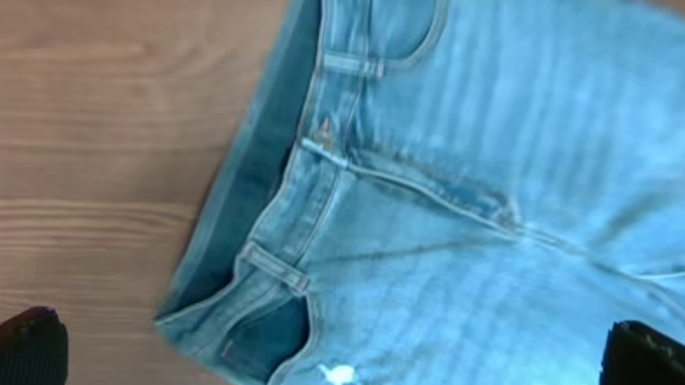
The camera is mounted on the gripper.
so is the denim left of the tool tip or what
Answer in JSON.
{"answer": false}
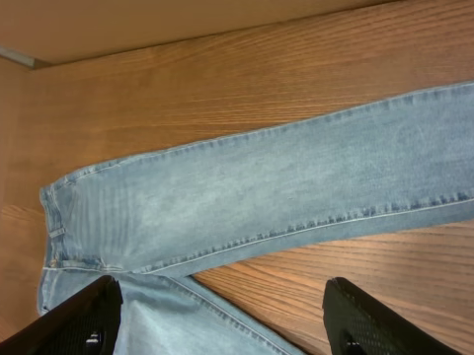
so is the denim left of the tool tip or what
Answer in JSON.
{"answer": false}
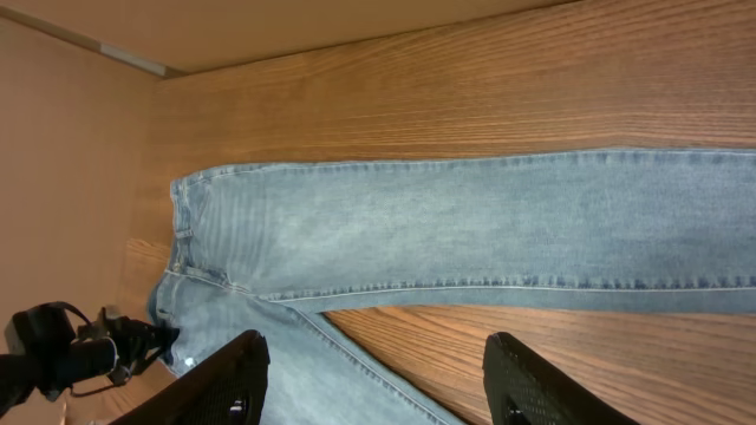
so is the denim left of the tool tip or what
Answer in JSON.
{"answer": false}
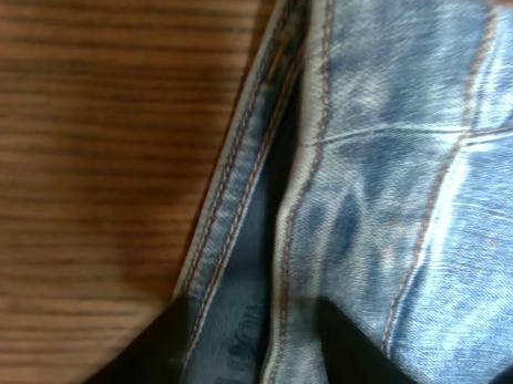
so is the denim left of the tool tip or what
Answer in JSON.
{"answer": false}
